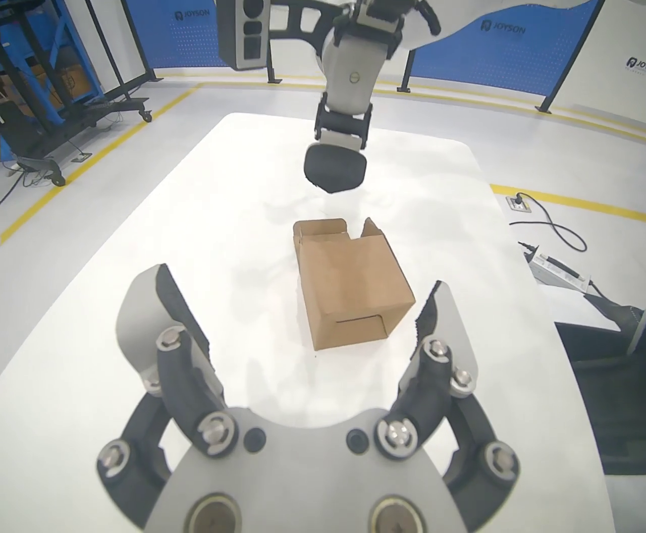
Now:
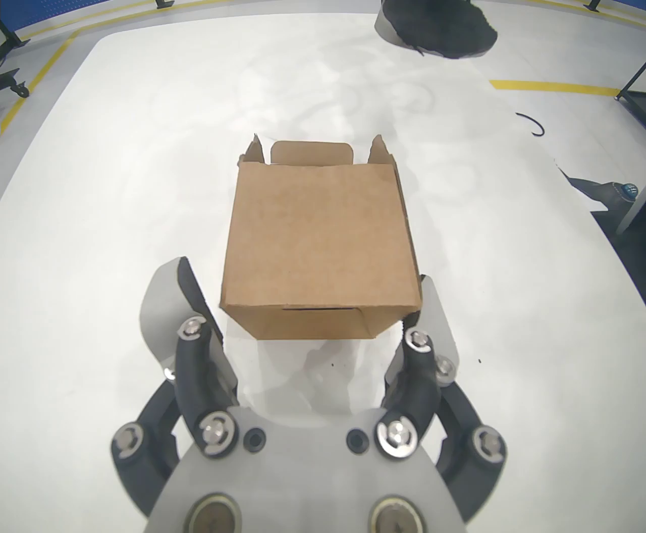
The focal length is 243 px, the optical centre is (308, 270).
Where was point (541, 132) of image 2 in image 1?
[583, 248]
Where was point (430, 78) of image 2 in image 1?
[447, 191]
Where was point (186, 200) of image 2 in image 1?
[257, 235]
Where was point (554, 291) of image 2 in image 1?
[491, 357]
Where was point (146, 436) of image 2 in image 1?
on the gripper
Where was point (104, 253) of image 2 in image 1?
[201, 252]
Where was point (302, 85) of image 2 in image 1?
hidden
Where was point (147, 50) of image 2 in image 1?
[258, 132]
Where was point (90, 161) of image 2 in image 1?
[206, 196]
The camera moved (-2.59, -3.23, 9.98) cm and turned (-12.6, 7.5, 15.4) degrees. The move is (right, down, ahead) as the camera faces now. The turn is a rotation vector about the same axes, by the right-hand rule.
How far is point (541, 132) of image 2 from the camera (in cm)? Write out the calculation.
Match in image 1: (583, 248)
Lens distortion: too large to triangulate
Estimated depth ≈ 113.3 cm
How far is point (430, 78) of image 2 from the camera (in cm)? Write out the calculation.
Match in image 1: (447, 191)
Lens distortion: too large to triangulate
Estimated depth ≈ 31.0 cm
